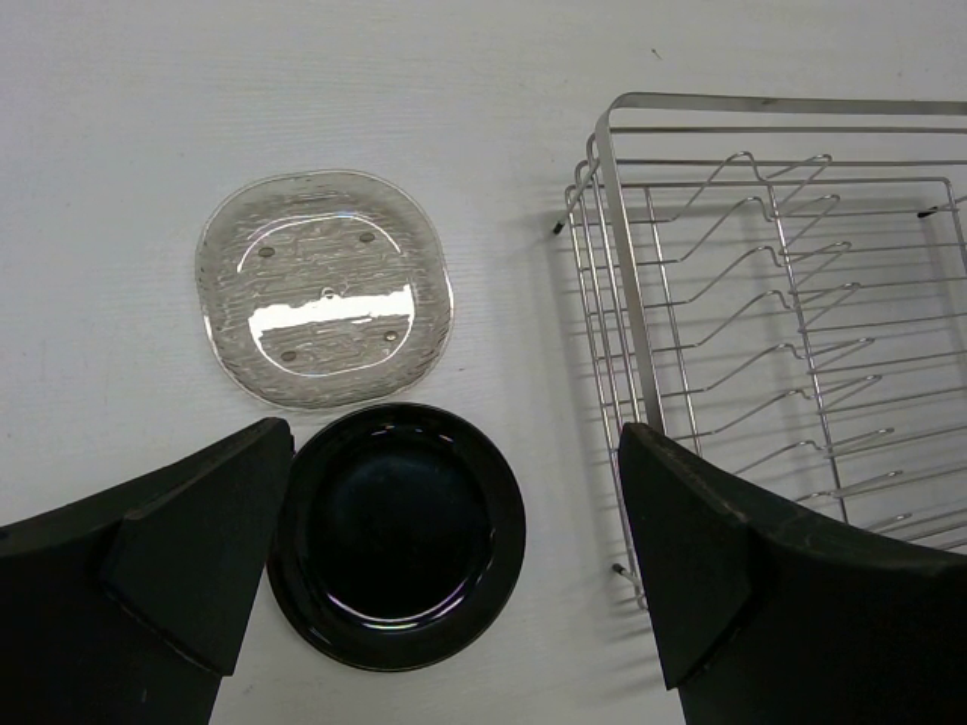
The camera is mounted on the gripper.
Question: To centre the translucent smoky-grey plate at <322, 287> in view, should the wrist camera pan left or right?
Answer: Left

Question: Would the left arm have the shorter reach to the translucent smoky-grey plate at <322, 287>, if arms stood at the photo's left and right edges?
Answer: Yes

